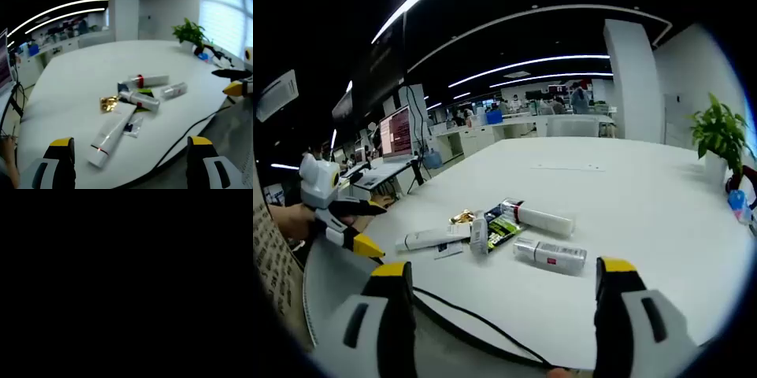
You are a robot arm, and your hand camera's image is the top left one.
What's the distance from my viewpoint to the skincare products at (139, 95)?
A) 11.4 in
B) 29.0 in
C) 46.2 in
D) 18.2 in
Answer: A
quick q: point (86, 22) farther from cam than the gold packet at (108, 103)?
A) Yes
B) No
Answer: A
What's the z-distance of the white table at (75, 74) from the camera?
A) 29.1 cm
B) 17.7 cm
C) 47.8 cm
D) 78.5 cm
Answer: C
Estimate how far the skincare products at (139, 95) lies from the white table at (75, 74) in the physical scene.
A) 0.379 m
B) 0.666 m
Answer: A
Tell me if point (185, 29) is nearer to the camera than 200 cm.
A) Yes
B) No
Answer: A
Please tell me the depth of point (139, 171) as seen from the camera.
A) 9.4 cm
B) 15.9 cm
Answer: B
